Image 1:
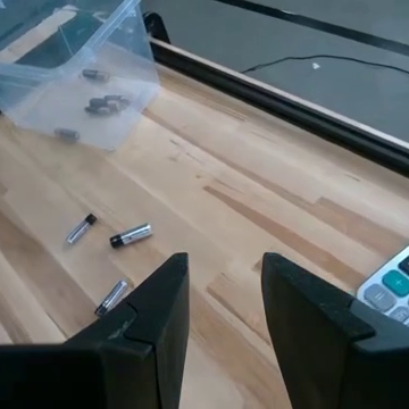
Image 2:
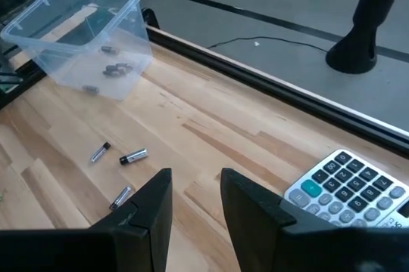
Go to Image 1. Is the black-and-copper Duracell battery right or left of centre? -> left
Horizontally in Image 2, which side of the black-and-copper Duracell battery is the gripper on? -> right
